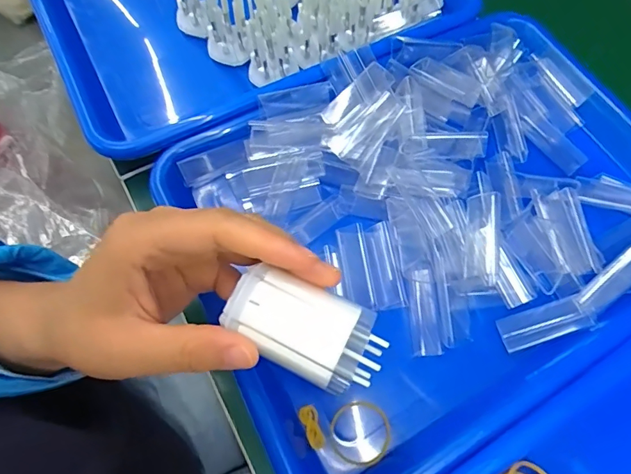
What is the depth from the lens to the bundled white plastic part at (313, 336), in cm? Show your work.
Opposite edges: (232, 292), (380, 367)
Physical span parallel to the image plane ~ 7.2 cm
Span in the image = sqrt((380 - 232)**2 + (367 - 292)**2) = 166 px
Focal length ~ 450 px
Depth = focal length * physical span / span in the image = 450 * 7.2 / 166 = 19.5 cm
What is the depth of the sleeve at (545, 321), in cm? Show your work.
Opposite edges: (503, 345), (590, 316)
Physical span parallel to the image plane ~ 5.6 cm
Span in the image = sqrt((590 - 503)**2 + (345 - 316)**2) = 92 px
Depth = focal length * physical span / span in the image = 450 * 5.6 / 92 = 27.4 cm
